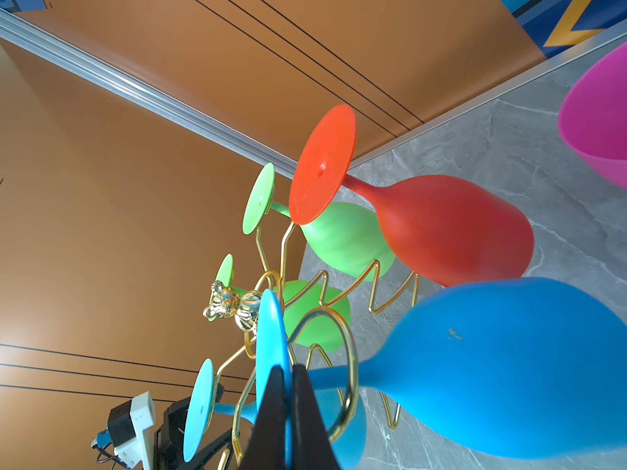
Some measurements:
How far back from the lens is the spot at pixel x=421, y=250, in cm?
About 20.9 cm.
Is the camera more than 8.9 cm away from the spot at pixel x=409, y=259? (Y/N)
Y.
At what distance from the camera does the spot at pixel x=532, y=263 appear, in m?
About 0.336 m.
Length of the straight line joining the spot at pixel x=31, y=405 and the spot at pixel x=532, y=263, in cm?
About 93.7 cm.
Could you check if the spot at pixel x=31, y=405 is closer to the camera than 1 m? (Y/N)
Y.
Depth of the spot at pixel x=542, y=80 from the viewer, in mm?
About 390 mm.
